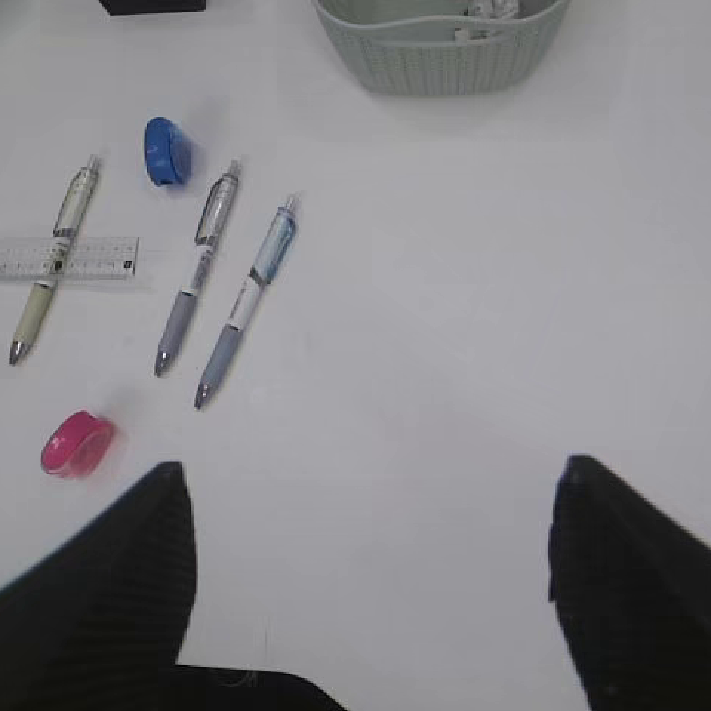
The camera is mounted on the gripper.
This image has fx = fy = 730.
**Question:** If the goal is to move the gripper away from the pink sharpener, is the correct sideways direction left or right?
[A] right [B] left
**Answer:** [A]

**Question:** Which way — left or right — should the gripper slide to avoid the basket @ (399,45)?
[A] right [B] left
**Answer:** [B]

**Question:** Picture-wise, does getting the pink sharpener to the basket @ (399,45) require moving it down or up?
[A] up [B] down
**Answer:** [A]

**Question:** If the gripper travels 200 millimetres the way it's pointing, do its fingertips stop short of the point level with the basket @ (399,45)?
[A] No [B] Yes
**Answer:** [B]

